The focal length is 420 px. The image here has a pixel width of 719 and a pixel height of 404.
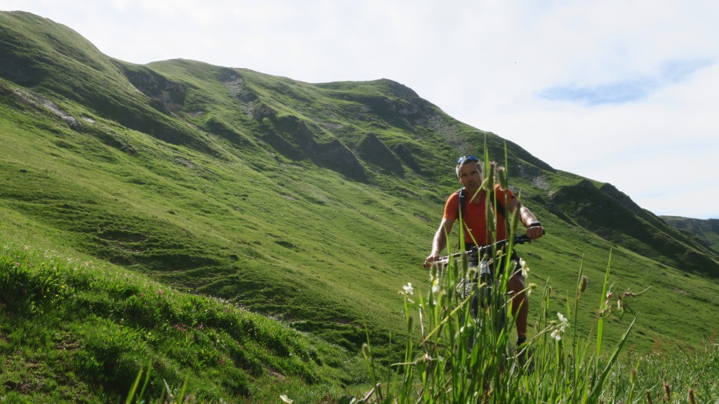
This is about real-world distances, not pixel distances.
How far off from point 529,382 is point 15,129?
74036 millimetres

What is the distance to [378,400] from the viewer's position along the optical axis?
1760 millimetres

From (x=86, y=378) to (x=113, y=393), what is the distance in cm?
61

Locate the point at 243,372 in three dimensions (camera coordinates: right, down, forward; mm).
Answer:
(-3361, 4975, 12281)

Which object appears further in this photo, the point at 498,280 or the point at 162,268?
the point at 162,268

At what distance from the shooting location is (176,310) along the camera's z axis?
38.4ft

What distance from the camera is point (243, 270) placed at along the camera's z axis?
3400cm

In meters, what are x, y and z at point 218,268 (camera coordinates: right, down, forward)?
(-11.11, 5.24, 33.31)

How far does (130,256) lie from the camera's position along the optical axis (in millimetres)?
31203

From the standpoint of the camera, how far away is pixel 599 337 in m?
1.53

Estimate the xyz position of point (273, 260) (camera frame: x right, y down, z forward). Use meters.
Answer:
(-8.36, 5.70, 41.00)

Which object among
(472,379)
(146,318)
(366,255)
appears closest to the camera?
(472,379)

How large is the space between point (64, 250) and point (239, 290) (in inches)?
443

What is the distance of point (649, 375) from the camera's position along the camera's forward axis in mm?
4762

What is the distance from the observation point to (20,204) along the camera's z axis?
34.5 meters

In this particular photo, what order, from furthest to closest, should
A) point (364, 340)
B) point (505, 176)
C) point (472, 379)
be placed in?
point (364, 340) > point (472, 379) > point (505, 176)

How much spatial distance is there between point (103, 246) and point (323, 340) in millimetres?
18677

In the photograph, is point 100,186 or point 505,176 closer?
point 505,176

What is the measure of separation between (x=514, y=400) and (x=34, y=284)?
1012cm

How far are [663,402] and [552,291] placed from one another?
1.39 meters

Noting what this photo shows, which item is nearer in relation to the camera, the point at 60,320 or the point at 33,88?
the point at 60,320

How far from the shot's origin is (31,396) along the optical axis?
6445 mm

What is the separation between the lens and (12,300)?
8141mm
